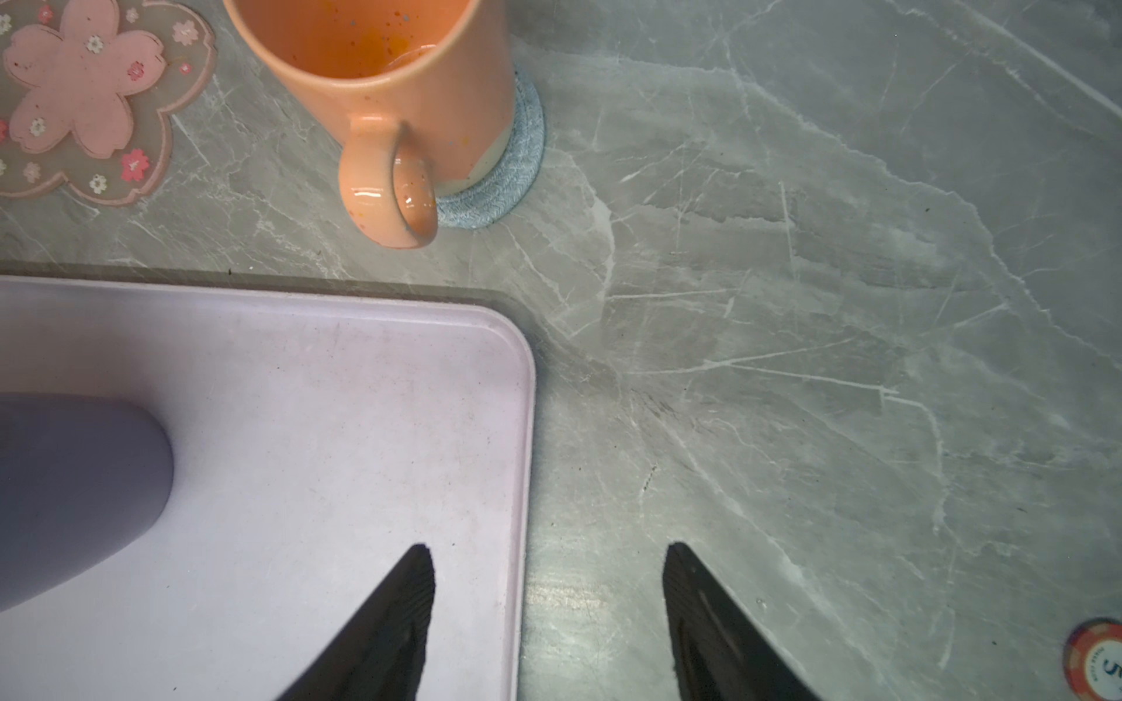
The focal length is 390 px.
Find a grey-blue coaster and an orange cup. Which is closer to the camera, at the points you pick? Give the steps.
Grey-blue coaster: at (473, 208), depth ≈ 21.4 cm
Orange cup: at (399, 71), depth ≈ 12.1 cm
Depths: 12.1 < 21.4
Answer: orange cup
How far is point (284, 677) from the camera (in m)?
0.202
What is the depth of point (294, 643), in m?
0.203
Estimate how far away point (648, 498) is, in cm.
20.4
